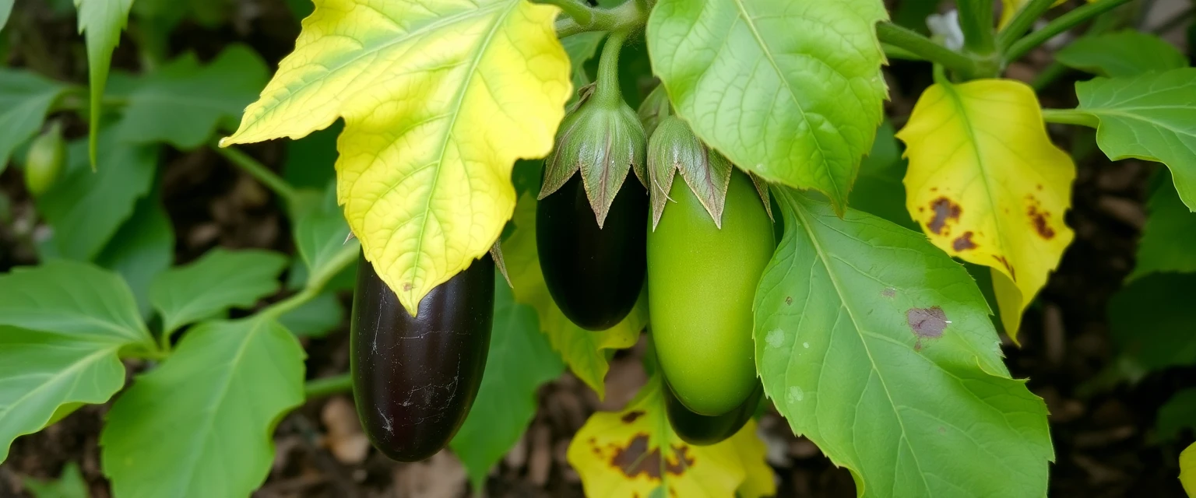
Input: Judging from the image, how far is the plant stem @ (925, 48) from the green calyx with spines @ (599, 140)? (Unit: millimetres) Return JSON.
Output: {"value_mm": 199}
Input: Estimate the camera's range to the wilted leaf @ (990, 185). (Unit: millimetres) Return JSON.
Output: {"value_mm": 565}
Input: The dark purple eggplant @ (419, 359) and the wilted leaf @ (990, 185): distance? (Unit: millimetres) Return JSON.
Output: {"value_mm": 297}
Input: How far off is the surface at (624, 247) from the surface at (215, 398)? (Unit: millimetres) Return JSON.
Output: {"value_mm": 280}
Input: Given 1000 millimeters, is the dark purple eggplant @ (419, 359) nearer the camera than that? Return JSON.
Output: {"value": true}
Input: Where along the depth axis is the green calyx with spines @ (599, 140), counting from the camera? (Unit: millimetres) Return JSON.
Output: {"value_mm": 483}
